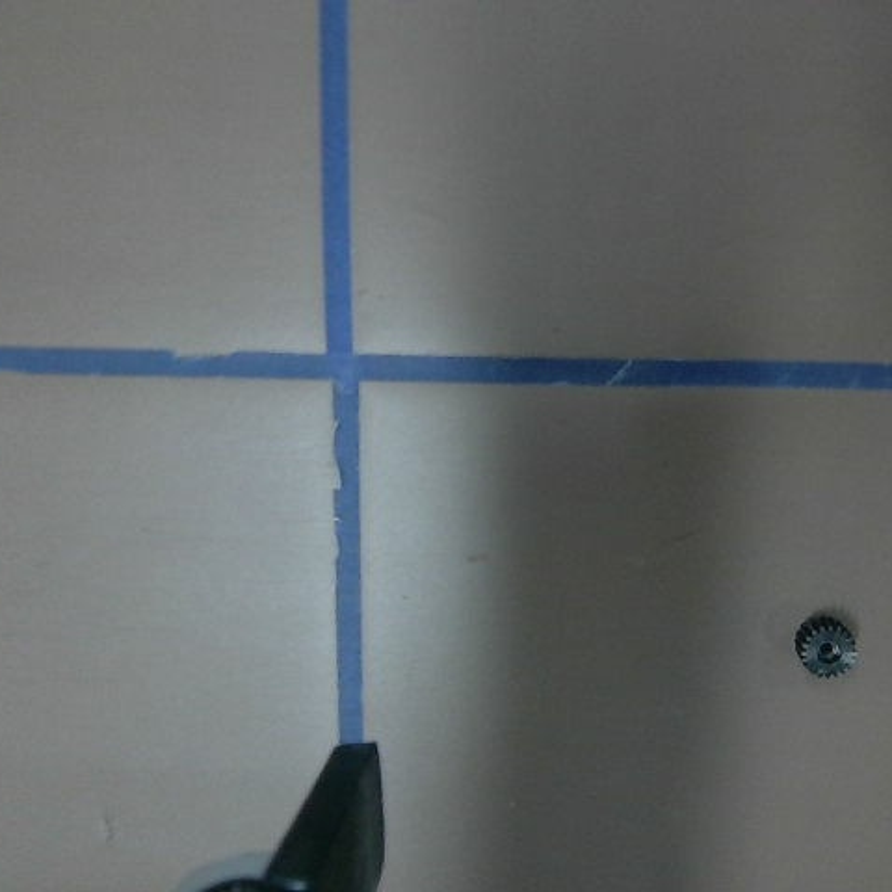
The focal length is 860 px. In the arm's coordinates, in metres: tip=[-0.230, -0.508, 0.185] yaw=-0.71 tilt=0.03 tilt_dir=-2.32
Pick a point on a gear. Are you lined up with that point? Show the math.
Gear: at (824, 642)
Going straight down, the gripper lands at: (607, 530)
Error right in the image ≈ 0.084 m
Error up in the image ≈ -0.045 m
Image right, in the arm's axes = (cos(yaw), sin(yaw)) = (cos(-0.71), sin(-0.71)) = (0.758, -0.652)
Image up, in the arm's axes = (-sin(yaw), cos(yaw)) = (0.652, 0.758)
Move = error right · image right + error up · image up = 0.084 · (0.758, -0.652) + (-0.045) · (0.652, 0.758) = (0.034, -0.089) m
New position = tip + move = (-0.230, -0.508) + (0.034, -0.089) = (-0.196, -0.597) m
Length of the move = √(0.034² + (-0.089)²) = 0.095 m
Lined up (within 0.02 m)? 0.095 ≥ 0.02, so no
